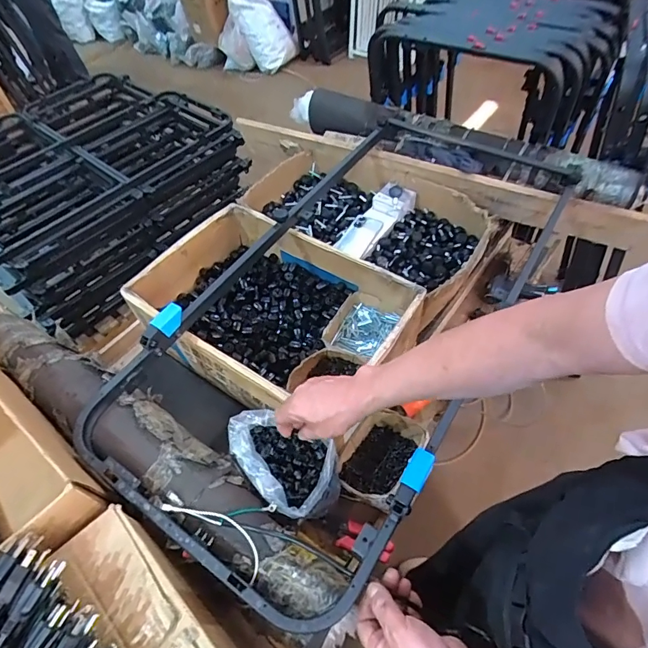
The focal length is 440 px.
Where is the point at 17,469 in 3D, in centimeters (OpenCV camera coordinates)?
(-59.3, 28.2, 84.4)

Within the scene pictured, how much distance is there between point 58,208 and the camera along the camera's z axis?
2.107 meters

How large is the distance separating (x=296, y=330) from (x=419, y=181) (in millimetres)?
508

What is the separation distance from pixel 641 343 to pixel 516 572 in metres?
0.276

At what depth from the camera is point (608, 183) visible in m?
0.951

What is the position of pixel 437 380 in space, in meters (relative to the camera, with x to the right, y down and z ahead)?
(0.132, 0.066, 0.510)

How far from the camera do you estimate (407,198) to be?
1112 millimetres

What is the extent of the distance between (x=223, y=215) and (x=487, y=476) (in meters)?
1.123

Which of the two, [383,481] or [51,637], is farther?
[383,481]

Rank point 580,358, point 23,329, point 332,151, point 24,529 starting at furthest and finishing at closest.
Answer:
point 332,151 → point 23,329 → point 24,529 → point 580,358

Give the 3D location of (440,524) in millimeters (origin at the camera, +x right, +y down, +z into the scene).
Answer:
(354, 611, 1327)

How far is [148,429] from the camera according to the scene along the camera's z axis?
2.185 feet

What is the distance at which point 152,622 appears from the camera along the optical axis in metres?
0.496

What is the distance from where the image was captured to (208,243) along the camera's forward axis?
1.019 metres

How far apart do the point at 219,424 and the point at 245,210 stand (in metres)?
0.511

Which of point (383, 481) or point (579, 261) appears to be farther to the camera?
point (579, 261)

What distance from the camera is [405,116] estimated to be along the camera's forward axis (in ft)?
3.906

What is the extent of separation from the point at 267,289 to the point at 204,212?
1.315 meters

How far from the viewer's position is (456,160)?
1.063 m

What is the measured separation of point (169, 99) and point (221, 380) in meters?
1.879

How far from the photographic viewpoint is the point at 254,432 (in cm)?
71.9

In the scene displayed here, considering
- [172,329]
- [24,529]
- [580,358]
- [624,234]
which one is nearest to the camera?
[580,358]

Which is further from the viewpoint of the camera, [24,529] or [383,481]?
[383,481]
